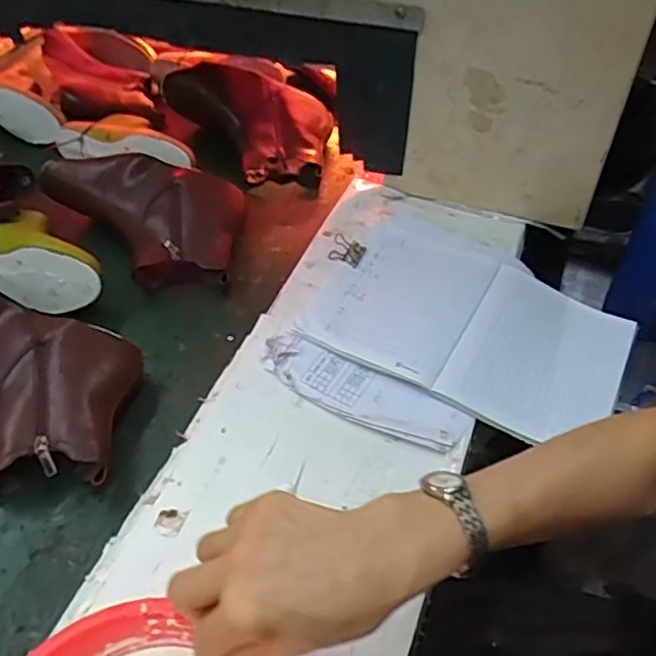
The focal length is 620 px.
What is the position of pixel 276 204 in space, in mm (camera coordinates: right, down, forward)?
(-70, -167, 844)

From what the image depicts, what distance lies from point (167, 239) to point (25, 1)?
16.24 inches

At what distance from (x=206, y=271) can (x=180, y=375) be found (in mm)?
137

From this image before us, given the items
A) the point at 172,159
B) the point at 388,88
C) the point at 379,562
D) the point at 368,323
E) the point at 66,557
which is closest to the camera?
the point at 379,562

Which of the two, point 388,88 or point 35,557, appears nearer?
point 35,557

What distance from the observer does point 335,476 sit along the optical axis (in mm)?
535

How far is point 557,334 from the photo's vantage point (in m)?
0.660

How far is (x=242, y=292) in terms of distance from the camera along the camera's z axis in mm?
726

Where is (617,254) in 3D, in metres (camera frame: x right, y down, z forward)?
(0.408, -0.104, 0.878)

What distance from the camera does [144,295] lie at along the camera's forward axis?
724 millimetres

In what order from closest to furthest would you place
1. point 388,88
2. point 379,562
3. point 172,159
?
point 379,562 < point 388,88 < point 172,159

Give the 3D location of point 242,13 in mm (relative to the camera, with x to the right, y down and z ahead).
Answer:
(-98, -363, 721)

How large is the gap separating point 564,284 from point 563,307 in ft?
0.687

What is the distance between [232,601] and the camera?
12.27 inches

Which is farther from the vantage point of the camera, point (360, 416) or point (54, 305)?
point (54, 305)

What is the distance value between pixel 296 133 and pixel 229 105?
0.114 metres

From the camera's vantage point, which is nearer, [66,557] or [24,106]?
[66,557]

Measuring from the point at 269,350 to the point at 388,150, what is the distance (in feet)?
1.036

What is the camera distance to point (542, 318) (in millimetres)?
666

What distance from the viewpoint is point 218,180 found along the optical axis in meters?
0.781

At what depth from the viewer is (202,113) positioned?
3.093 feet

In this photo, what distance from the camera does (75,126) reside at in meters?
0.915

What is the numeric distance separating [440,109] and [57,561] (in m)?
0.606
